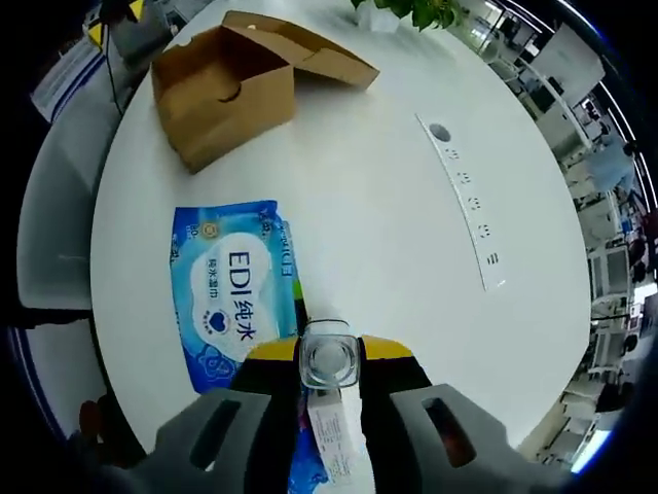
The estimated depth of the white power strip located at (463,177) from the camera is 26.9 cm.
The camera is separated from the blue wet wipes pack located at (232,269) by 16.8 cm.
